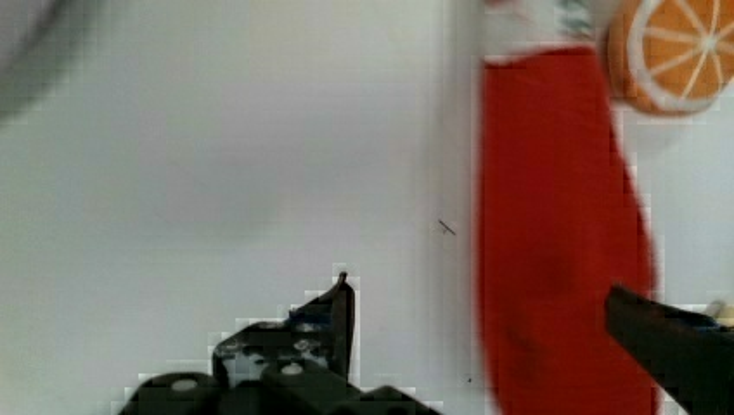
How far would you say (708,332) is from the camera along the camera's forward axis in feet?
0.406

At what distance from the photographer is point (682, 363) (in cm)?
13.2

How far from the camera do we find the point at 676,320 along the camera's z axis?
137 mm

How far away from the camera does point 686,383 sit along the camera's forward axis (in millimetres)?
130

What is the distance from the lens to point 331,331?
0.122m

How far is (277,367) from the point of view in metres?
0.104

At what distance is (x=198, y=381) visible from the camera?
97mm

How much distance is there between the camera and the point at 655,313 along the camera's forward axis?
0.479 ft

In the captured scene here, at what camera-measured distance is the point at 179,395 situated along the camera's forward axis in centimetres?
9.3
